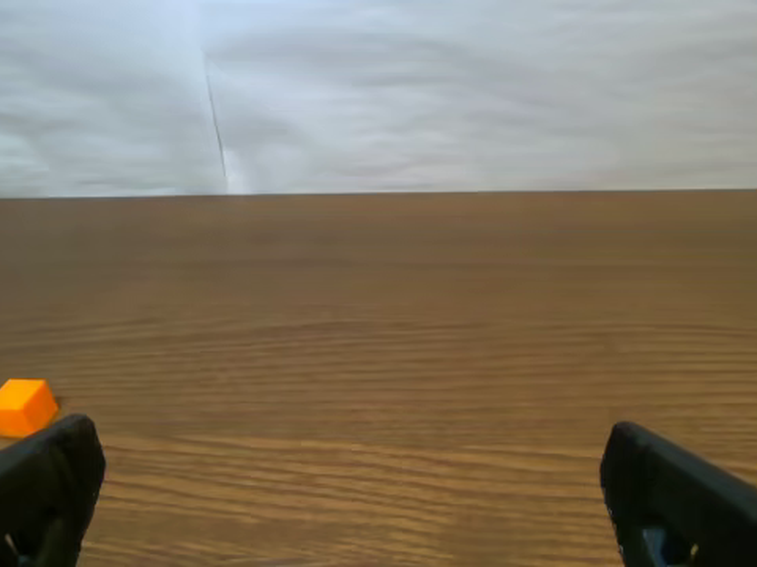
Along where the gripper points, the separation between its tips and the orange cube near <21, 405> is 17.1 centimeters.
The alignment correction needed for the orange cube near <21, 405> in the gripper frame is 20.9 centimeters left and 14.3 centimeters down.
